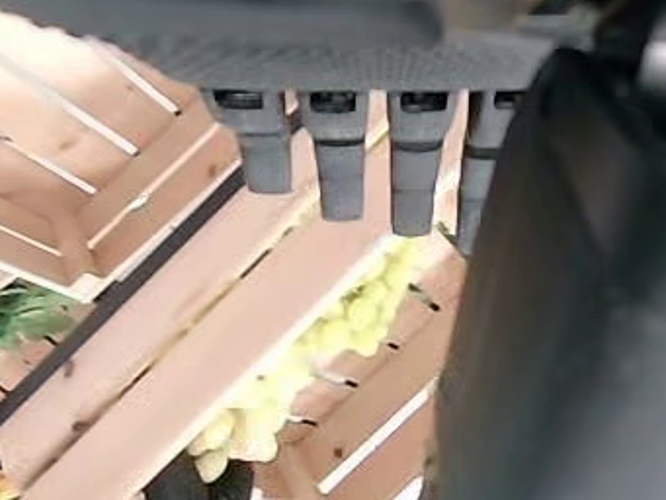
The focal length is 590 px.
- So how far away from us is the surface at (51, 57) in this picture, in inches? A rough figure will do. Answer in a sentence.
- The camera sees the surface at (51, 57) at a depth of 23 inches.
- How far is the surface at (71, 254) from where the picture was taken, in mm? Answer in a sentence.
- The range from the camera to the surface at (71, 254) is 685 millimetres.
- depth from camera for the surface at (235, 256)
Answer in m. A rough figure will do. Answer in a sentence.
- From the viewpoint of this photo, the surface at (235, 256) is 0.41 metres away.
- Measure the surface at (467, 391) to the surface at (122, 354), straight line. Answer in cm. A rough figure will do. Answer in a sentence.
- Going straight from the surface at (467, 391) to the surface at (122, 354) covers 40 centimetres.
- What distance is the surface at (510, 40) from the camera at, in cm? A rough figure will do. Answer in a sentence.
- The range from the camera to the surface at (510, 40) is 6 centimetres.
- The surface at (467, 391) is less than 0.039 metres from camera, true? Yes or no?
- no
